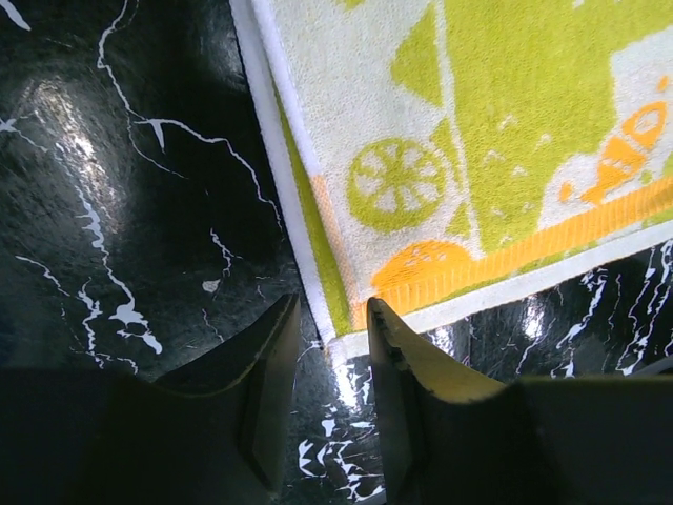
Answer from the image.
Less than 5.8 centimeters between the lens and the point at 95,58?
no
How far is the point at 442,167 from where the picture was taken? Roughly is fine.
15 centimeters
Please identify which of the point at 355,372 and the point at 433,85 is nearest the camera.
the point at 433,85
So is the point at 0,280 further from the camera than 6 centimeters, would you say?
yes
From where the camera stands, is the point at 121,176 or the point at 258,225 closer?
the point at 121,176
